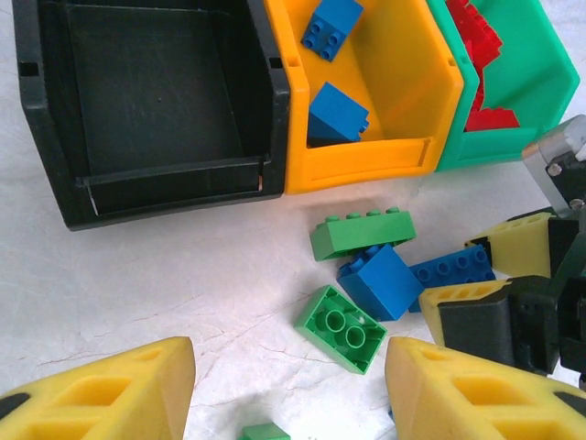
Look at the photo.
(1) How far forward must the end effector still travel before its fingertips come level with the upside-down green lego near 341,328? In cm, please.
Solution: Roughly 9.9 cm.
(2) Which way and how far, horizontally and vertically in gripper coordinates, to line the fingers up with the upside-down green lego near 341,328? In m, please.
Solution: Right 0.032 m; down 0.082 m.
